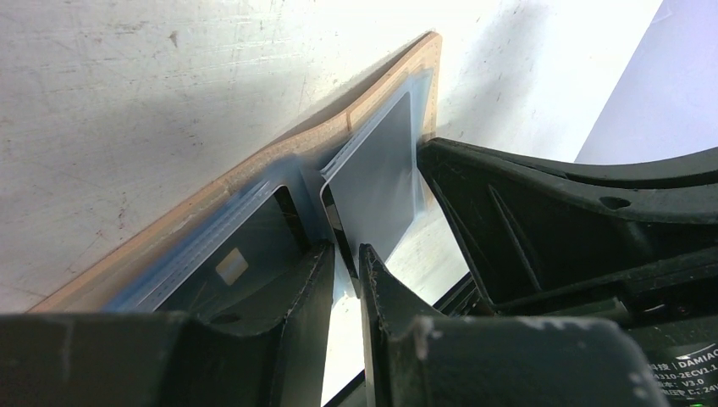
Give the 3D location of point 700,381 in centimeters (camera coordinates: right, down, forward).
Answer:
(12.8, 6.4, 13.5)

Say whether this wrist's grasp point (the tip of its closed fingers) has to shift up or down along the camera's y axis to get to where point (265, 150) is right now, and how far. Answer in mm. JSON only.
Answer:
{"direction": "up", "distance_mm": 34}

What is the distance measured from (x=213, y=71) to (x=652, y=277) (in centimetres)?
15.3

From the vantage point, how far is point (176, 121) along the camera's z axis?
8.6cm

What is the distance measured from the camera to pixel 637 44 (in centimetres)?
46.1

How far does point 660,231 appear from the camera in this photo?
12.7 centimetres

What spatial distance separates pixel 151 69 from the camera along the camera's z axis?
0.077m

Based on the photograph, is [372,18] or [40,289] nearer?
[40,289]

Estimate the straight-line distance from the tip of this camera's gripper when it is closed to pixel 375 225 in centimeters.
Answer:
2.5

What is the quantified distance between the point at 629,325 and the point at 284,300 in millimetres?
125

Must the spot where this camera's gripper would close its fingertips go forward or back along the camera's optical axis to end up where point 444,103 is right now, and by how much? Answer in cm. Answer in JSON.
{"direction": "forward", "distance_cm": 2.8}

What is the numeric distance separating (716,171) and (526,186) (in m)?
0.063

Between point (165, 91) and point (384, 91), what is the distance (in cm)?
7.6

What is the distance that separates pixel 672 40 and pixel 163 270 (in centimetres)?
64.2

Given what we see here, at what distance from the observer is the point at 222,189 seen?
10.5 cm

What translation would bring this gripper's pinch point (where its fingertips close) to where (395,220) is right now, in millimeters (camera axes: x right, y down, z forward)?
(25, -11, 37)

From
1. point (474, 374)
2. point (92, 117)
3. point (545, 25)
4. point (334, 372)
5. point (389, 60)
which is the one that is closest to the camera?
point (474, 374)

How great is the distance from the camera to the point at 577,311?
0.454ft

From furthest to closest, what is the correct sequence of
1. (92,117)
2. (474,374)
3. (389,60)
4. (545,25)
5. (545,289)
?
(545,25)
(545,289)
(389,60)
(92,117)
(474,374)

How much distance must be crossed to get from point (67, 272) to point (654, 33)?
659 millimetres

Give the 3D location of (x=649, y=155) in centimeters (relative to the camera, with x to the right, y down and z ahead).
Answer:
(43.8, -7.9, 54.2)

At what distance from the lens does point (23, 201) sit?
0.072 metres

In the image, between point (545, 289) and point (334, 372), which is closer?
point (545, 289)

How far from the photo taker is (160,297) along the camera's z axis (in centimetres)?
9.6

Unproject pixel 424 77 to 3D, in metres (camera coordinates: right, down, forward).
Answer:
(0.028, -0.053, 0.149)

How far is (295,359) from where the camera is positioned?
0.223ft

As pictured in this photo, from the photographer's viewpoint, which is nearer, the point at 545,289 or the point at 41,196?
the point at 41,196
